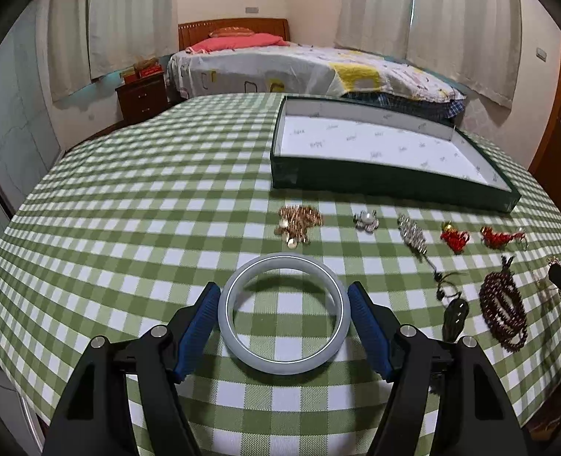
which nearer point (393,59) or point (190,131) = point (190,131)
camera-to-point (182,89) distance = 1.49 m
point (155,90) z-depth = 1.52 m
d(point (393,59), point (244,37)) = 1.35 m
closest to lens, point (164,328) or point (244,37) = point (164,328)
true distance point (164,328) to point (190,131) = 0.32 m
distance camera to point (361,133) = 0.30 m
